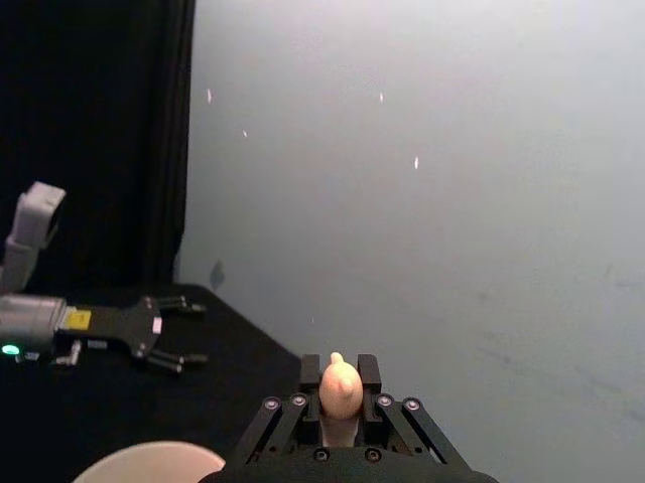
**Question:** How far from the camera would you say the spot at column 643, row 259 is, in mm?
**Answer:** 347 millimeters

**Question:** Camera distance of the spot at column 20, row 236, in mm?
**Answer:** 321 millimeters

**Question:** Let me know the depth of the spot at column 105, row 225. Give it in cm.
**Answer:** 97.9 centimeters

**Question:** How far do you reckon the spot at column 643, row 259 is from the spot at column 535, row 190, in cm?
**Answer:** 11.2 centimeters

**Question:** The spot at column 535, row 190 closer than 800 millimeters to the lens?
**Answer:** Yes

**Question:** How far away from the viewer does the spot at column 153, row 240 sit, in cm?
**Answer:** 102.2 centimeters

